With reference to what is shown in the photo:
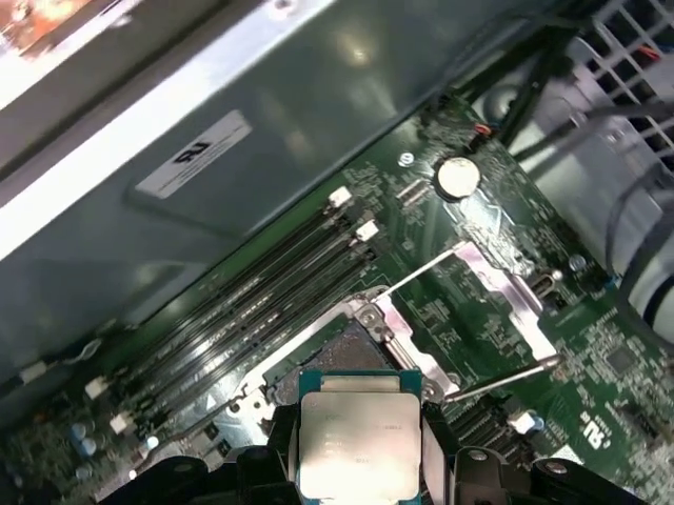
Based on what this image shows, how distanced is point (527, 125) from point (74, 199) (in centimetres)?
23.1

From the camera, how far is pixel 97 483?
0.211 m

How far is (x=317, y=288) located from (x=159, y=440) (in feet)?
0.362

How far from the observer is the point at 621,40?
19.1 centimetres

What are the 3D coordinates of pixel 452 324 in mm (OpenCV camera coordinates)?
(59, 34, 210)

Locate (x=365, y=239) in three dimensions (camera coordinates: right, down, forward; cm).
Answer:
(1.5, -0.8, 19.5)

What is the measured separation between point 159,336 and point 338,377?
108mm

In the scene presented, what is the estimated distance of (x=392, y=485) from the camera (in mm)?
148

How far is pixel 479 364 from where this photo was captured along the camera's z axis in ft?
0.686

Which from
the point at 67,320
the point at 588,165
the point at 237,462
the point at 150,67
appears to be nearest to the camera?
the point at 150,67

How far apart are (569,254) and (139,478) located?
0.207 metres

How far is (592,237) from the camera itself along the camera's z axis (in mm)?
223

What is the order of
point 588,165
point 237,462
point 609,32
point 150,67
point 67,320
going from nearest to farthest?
1. point 150,67
2. point 237,462
3. point 67,320
4. point 609,32
5. point 588,165

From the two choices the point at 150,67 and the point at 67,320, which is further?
the point at 67,320

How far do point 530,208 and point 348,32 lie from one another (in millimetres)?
149

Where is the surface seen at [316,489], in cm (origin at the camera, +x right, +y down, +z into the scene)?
(-0.7, 8.3, 14.8)

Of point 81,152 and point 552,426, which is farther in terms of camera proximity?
point 552,426

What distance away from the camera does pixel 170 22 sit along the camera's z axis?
0.063m

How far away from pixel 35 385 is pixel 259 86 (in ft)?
0.566

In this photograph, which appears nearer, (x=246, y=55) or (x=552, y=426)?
(x=246, y=55)

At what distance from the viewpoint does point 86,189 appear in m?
0.065

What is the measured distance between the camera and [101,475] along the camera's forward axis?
21.1cm

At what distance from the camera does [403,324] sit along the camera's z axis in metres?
0.198
